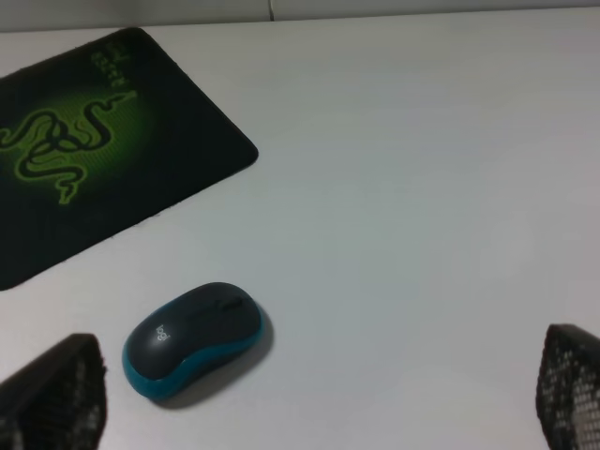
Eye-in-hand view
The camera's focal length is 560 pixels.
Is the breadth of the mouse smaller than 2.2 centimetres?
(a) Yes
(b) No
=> (b)
